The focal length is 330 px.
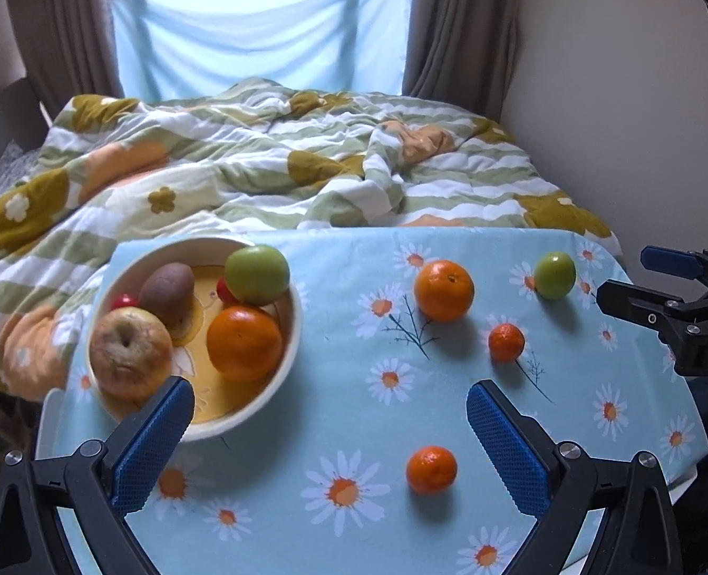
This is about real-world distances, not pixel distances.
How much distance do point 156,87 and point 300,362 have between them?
1535 mm

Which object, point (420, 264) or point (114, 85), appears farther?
point (114, 85)

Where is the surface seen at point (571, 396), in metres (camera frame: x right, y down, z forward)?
(0.223, 0.109, 0.263)

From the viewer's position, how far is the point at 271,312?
0.264 m

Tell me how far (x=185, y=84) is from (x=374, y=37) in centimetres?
87.2

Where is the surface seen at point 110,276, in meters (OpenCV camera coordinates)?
(-0.278, -0.012, 0.297)

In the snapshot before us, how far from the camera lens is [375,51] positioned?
1.191m

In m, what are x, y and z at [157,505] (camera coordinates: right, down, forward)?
(-0.147, 0.170, 0.174)

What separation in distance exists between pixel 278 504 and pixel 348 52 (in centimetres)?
155.6

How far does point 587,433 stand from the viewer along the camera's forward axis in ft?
0.780

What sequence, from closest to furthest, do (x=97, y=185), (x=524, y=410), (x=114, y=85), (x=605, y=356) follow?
(x=524, y=410) < (x=605, y=356) < (x=97, y=185) < (x=114, y=85)

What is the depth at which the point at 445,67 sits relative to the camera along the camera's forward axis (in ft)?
3.674

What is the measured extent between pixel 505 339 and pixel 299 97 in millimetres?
1076

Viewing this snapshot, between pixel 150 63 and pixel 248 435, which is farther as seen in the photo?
pixel 150 63

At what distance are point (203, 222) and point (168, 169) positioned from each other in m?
0.193

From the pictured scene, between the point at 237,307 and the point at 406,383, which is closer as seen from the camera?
the point at 237,307

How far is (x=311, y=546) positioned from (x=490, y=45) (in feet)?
5.302

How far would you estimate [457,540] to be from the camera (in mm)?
183

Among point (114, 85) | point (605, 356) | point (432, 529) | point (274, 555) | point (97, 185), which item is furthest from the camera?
point (114, 85)

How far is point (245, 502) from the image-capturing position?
0.191 meters

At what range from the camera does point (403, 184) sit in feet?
2.474

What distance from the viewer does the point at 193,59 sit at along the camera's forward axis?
1.039 m

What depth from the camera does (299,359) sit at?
10.62 inches
